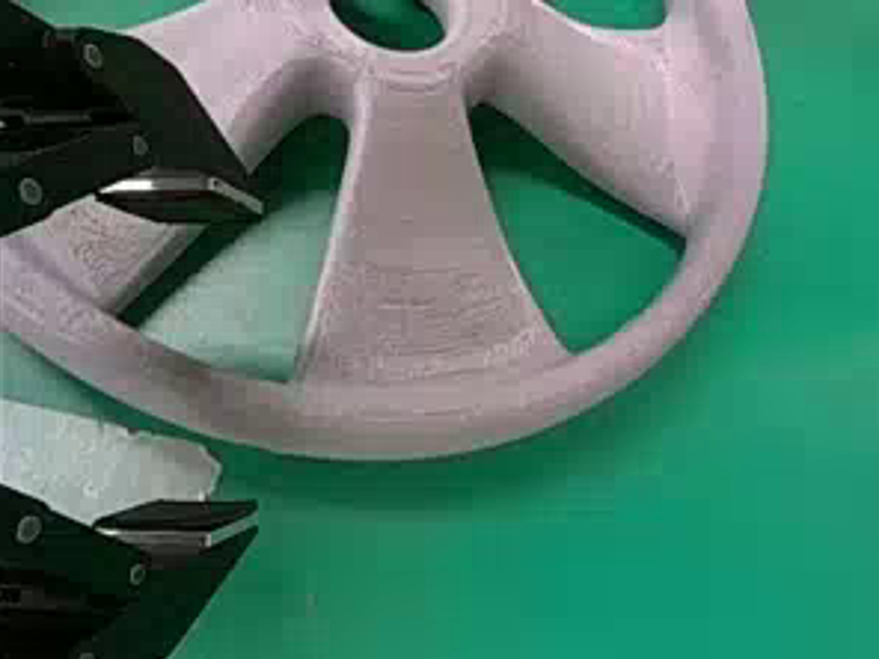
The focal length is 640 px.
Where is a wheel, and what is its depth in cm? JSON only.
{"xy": [438, 372], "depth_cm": 20.9}
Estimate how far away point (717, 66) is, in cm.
25.4
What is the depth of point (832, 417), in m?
0.283
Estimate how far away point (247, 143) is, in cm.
19.3
